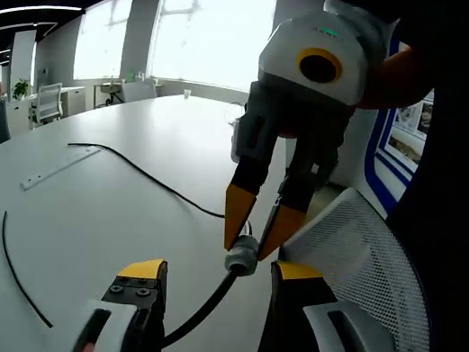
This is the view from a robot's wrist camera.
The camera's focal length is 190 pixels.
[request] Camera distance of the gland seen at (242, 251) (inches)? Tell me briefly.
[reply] Relative to the camera, the gland seen at (242, 251) sits at a depth of 5 inches.
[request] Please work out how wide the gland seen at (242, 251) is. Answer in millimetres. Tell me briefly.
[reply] A gripper closing on the gland seen at (242, 251) needs an opening of about 21 millimetres.
